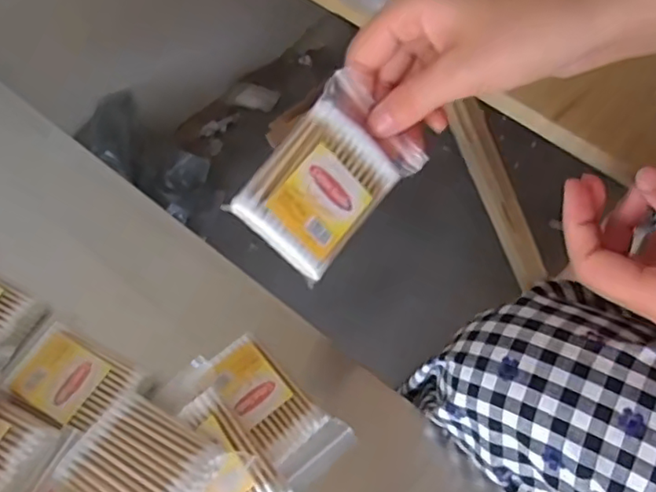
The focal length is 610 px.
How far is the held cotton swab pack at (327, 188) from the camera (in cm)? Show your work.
Opposite edges: (372, 97), (252, 231)
Actual size ≈ 8.8 cm
Size in pixels = √((372 - 252)² + (231 - 97)²) = 180 px
Depth = focal length · actual size / size in pixels = 610 · 8.8 / 180 = 29.8 cm
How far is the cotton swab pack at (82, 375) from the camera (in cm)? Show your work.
Opposite edges: (37, 330), (138, 389)
Actual size ≈ 6.9 cm
Size in pixels = √((138 - 37)² + (389 - 330)²) = 117 px
Depth = focal length · actual size / size in pixels = 610 · 6.9 / 117 = 36.0 cm
